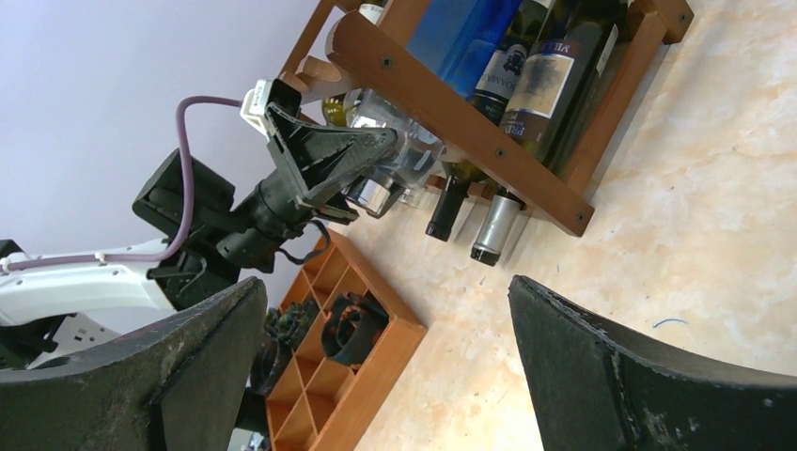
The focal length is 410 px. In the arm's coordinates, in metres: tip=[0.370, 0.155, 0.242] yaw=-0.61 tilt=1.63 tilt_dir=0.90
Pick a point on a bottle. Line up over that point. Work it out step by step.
Bottle: at (496, 84)
Where the gripper would land: (658, 429)
Error right in the picture ≈ 0.013 m (measured parallel to the ground, though from here the point appears left of the landing spot)
Error up in the picture ≈ 0.335 m
Picture right, in the arm's axes = (cos(yaw), sin(yaw)) = (cos(-0.61), sin(-0.61)) = (0.820, -0.573)
Picture up, in the arm's axes = (-sin(yaw), cos(yaw)) = (0.573, 0.820)
Move = error right · picture right + error up · picture up = 0.013 · (0.820, -0.573) + 0.335 · (0.573, 0.820) = (0.203, 0.267) m
Target = tip + move = (0.370, 0.155) + (0.203, 0.267) = (0.573, 0.422) m
Distance to move = √(0.203² + 0.267²) = 0.335 m
Lined up before moving (within 0.02 m)? 0.335 ≥ 0.02, so no
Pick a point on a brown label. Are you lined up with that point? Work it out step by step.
Brown label: at (549, 65)
Where the gripper would land: (658, 429)
Error right in the picture ≈ 0.068 m (measured parallel to the ground, though from here the point appears left of the landing spot)
Error up in the picture ≈ 0.283 m
Picture right, in the arm's axes = (cos(yaw), sin(yaw)) = (cos(-0.61), sin(-0.61)) = (0.820, -0.573)
Picture up, in the arm's axes = (-sin(yaw), cos(yaw)) = (0.573, 0.820)
Move = error right · picture right + error up · picture up = 0.068 · (0.820, -0.573) + 0.283 · (0.573, 0.820) = (0.218, 0.193) m
Target = tip + move = (0.370, 0.155) + (0.218, 0.193) = (0.588, 0.348) m
Distance to move = √(0.218² + 0.193²) = 0.291 m
Lined up (within 0.02 m)? 0.291 ≥ 0.02, so no
